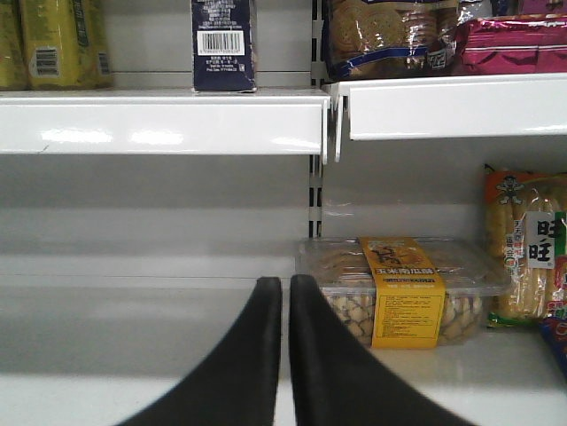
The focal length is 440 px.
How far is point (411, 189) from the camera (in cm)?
60.4
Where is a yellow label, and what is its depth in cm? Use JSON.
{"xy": [410, 288], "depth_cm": 47.0}
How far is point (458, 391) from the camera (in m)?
0.443
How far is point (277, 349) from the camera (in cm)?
9.4
